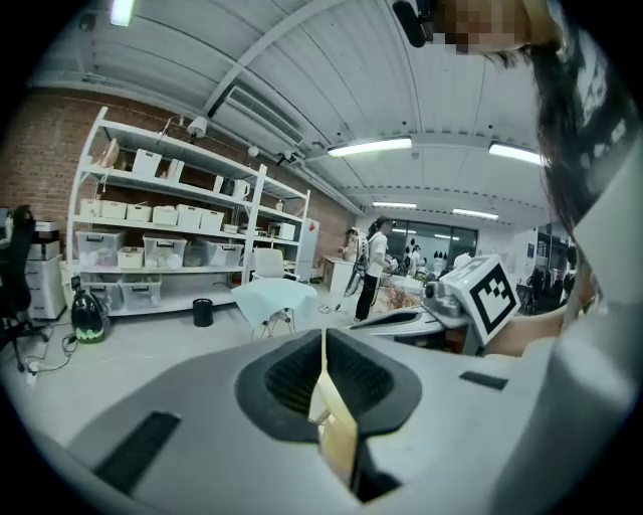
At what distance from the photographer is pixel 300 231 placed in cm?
258.6

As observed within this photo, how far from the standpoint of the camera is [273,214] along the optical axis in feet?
7.614

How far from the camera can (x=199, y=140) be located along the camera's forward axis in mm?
1425

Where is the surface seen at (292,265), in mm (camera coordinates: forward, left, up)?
(2581, 513, -179)

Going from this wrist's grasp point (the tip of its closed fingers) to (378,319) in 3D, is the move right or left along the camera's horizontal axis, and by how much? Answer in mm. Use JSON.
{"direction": "right", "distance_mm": 71}

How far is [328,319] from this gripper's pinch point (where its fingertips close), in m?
2.239

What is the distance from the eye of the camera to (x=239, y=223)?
2.195m

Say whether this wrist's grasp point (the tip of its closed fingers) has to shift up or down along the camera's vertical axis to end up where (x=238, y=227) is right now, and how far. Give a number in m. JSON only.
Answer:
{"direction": "up", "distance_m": 0.464}

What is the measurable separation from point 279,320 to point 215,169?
7.048ft

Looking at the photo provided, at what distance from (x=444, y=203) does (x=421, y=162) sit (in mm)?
2039

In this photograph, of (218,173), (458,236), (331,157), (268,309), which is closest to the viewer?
(268,309)

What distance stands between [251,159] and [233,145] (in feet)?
1.235

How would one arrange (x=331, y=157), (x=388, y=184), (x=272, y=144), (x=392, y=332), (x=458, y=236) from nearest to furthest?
(x=392, y=332), (x=272, y=144), (x=331, y=157), (x=388, y=184), (x=458, y=236)

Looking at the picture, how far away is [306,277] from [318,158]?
2.306 meters

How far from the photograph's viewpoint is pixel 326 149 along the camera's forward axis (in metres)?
2.372

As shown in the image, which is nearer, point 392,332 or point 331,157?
point 392,332

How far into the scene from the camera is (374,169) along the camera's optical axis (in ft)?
9.437

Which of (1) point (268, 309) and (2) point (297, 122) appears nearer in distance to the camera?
(1) point (268, 309)

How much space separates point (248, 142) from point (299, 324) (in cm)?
281.7

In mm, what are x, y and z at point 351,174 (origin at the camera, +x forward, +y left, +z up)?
(3295, -673, 1893)

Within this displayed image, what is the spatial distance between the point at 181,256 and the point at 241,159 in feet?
5.767

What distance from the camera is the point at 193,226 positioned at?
1.277 m

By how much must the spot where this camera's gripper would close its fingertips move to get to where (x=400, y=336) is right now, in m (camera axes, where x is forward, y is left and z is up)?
(0.013, -0.065, -0.023)

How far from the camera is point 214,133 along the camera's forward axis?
5.096 feet

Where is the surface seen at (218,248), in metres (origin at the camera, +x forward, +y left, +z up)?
(1.482, 1.149, 0.064)

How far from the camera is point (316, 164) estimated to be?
3071 millimetres

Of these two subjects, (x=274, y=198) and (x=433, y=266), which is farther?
(x=433, y=266)
